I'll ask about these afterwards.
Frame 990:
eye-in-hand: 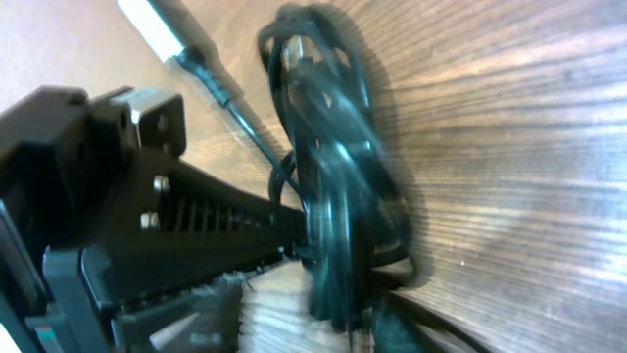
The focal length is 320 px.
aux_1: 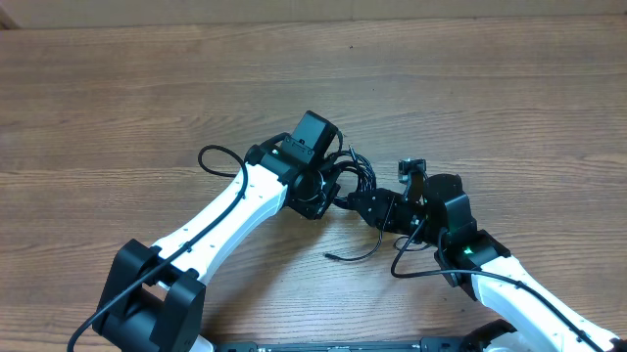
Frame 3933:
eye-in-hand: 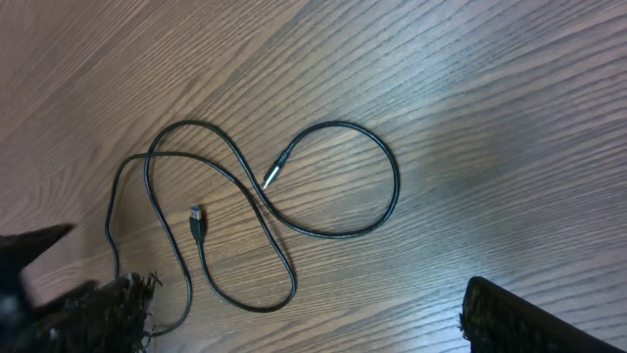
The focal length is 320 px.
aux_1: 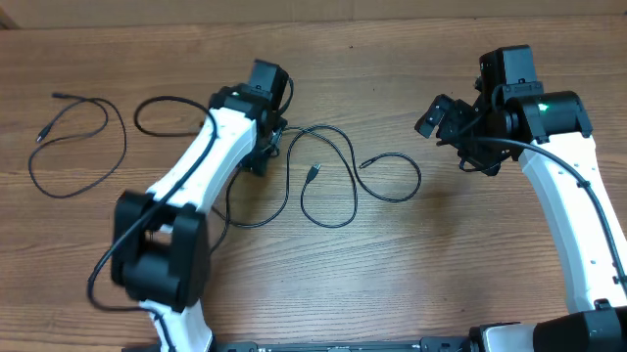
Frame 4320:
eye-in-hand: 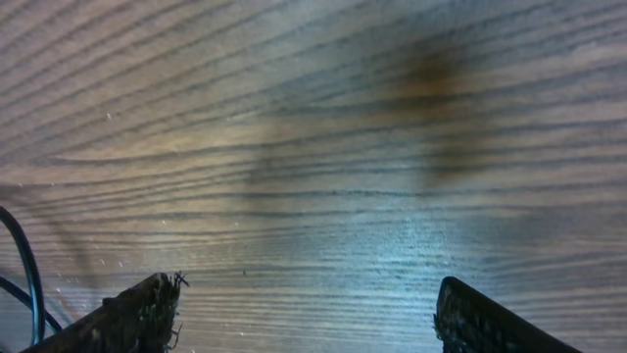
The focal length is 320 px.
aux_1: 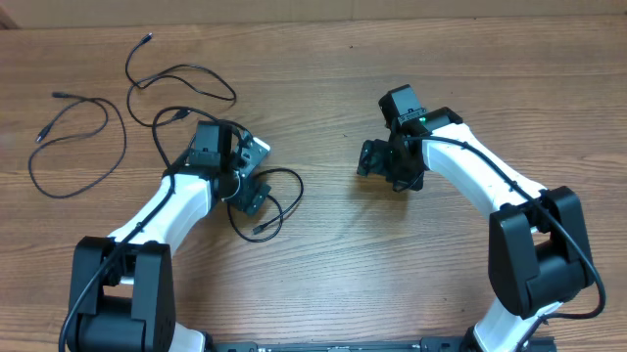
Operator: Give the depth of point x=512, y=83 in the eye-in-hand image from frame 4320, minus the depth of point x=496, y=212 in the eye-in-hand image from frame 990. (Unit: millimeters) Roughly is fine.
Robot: -63 mm
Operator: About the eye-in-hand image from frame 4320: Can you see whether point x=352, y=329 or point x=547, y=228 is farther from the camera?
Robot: point x=352, y=329
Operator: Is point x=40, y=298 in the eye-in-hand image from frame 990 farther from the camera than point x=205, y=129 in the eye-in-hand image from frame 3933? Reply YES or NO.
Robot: NO
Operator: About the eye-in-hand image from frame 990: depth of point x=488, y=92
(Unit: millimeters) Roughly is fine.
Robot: 175 mm
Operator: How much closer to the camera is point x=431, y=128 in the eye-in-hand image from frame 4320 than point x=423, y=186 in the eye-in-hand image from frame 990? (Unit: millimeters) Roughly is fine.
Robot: 88 mm
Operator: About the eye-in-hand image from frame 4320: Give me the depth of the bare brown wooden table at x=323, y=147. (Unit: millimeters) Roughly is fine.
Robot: 126 mm
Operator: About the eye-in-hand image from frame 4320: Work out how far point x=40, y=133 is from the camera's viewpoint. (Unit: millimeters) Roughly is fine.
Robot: 159 mm
